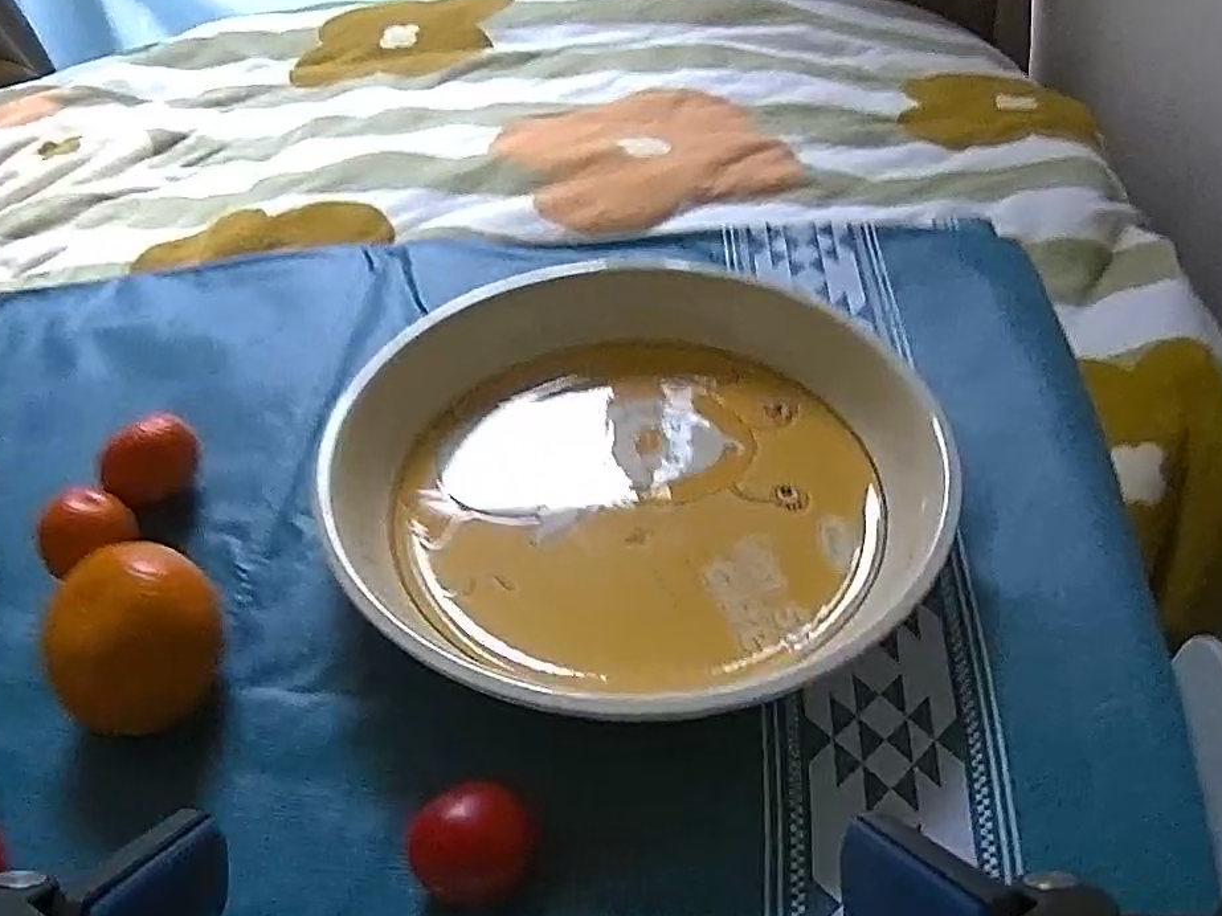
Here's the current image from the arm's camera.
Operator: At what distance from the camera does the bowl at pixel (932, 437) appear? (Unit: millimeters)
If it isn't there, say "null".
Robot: 293 millimeters
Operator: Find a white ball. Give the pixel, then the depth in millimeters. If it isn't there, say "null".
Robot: null
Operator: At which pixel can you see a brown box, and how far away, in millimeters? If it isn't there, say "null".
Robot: null
